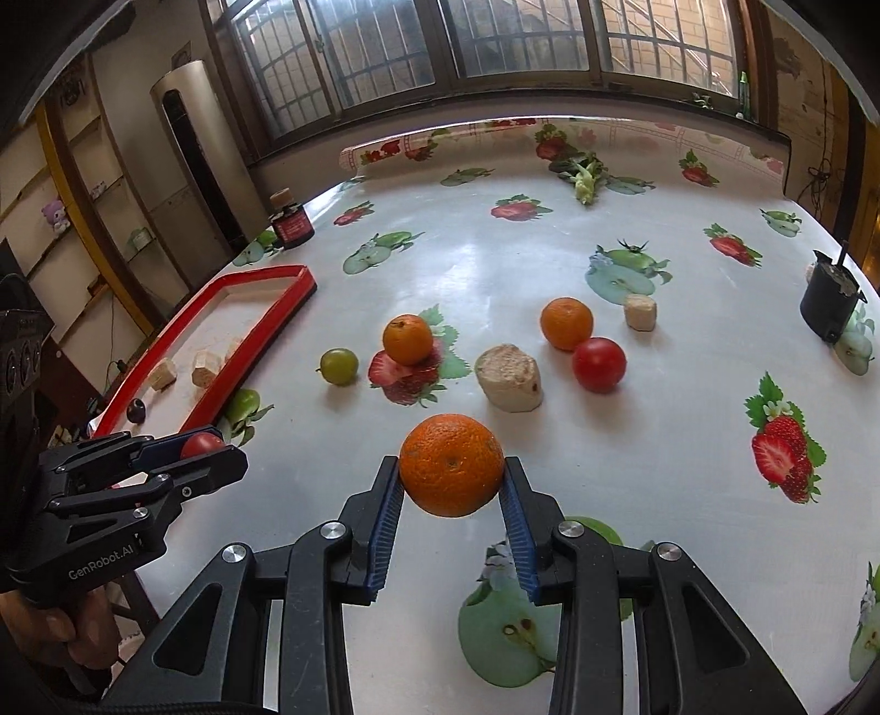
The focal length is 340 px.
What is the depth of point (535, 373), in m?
0.182
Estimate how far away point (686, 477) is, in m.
0.144
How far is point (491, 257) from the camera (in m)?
0.308
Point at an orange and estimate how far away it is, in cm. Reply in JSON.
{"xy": [450, 462], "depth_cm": 10.1}
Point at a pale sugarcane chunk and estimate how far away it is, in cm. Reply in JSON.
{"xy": [509, 375], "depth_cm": 18.1}
